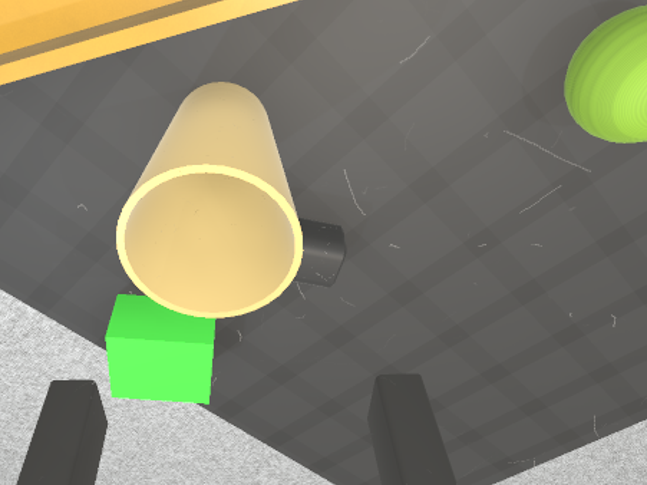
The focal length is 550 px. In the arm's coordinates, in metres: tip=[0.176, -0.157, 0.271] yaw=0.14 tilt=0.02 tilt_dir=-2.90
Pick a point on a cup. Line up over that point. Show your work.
Cup: pixel (208, 217)
Going straight down, the gripper lands at: (245, 119)
Gap right in the picture: about -0.019 m
Gap up in the picture: about -0.032 m
Picture right, in the arm's axes = (cos(yaw), sin(yaw)) = (cos(0.14), sin(0.14)) = (0.990, 0.140)
Picture up, in the arm's axes = (-sin(yaw), cos(yaw)) = (-0.140, 0.990)
Move = gap right * picture right + gap up * picture up = -0.019 * (0.990, 0.140) + (-0.032) * (-0.140, 0.990) = (-0.014, -0.034) m
New position = tip + move = (0.176, -0.157) + (-0.014, -0.034) = (0.162, -0.191) m
Distance to move = sqrt((-0.014)^2 + (-0.034)^2) = 0.037 m
Lined up already (within 0.02 m)? 0.037 >= 0.02, so no
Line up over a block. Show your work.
Block: pixel (158, 352)
Going straight down, the gripper lands at: (245, 119)
Gap right in the picture: about -0.056 m
Gap up in the picture: about -0.132 m
Picture right, in the arm's axes = (cos(yaw), sin(yaw)) = (cos(0.14), sin(0.14)) = (0.990, 0.140)
Picture up, in the arm's axes = (-sin(yaw), cos(yaw)) = (-0.140, 0.990)
Move = gap right * picture right + gap up * picture up = -0.056 * (0.990, 0.140) + (-0.132) * (-0.140, 0.990) = (-0.037, -0.139) m
New position = tip + move = (0.176, -0.157) + (-0.037, -0.139) = (0.139, -0.296) m
Distance to move = sqrt((-0.037)^2 + (-0.139)^2) = 0.144 m
Lined up already (within 0.02 m)? 0.144 >= 0.02, so no
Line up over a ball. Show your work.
Ball: pixel (639, 73)
Going straight down, the gripper lands at: (245, 119)
Gap right in the picture: about 0.159 m
Gap up in the picture: about 0.038 m
Picture right, in the arm's axes = (cos(yaw), sin(yaw)) = (cos(0.14), sin(0.14)) = (0.990, 0.140)
Picture up, in the arm's axes = (-sin(yaw), cos(yaw)) = (-0.140, 0.990)
Move = gap right * picture right + gap up * picture up = 0.159 * (0.990, 0.140) + 0.038 * (-0.140, 0.990) = (0.152, 0.060) m
New position = tip + move = (0.176, -0.157) + (0.152, 0.060) = (0.328, -0.097) m
Distance to move = sqrt(0.152^2 + 0.060^2) = 0.163 m
Lined up already (within 0.02 m)? 0.163 >= 0.02, so no
